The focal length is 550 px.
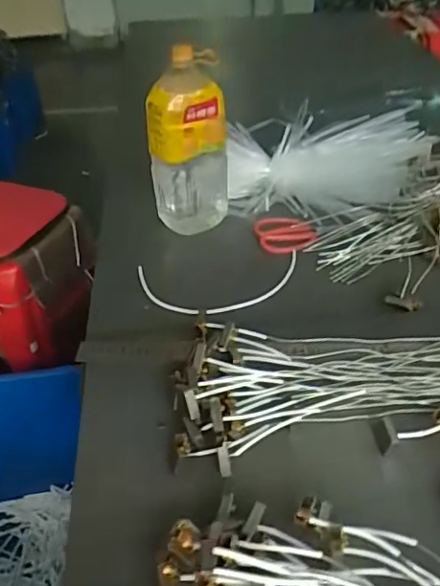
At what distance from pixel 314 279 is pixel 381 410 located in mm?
303

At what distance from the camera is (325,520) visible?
494mm

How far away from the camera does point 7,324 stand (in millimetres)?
1103

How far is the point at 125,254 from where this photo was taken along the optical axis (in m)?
1.10

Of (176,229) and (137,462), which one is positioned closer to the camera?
(137,462)

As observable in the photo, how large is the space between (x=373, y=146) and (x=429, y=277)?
0.29 meters

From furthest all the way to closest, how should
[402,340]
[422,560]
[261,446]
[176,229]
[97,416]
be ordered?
[176,229] → [402,340] → [97,416] → [261,446] → [422,560]

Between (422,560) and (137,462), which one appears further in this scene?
(137,462)

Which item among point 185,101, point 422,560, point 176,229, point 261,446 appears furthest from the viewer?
point 176,229

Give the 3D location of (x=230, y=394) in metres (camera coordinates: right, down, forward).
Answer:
(0.012, 0.114, 0.617)

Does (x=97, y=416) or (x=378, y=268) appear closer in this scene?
(x=97, y=416)

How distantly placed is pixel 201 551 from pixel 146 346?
333 mm

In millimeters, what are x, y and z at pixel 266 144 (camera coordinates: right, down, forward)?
(90, -293, 1083)

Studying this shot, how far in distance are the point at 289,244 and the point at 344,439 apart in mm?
432

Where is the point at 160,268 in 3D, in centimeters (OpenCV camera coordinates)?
(-11.8, -4.9, 109.8)

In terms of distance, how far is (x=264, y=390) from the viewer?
629mm

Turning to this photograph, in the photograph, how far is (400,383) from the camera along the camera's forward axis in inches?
25.11

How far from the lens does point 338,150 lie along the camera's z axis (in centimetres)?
103.2

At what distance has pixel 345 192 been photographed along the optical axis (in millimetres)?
1024

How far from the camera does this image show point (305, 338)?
0.72 m

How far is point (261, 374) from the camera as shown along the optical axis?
2.107ft

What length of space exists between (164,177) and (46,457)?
0.53 m

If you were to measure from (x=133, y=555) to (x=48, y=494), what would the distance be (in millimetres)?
575
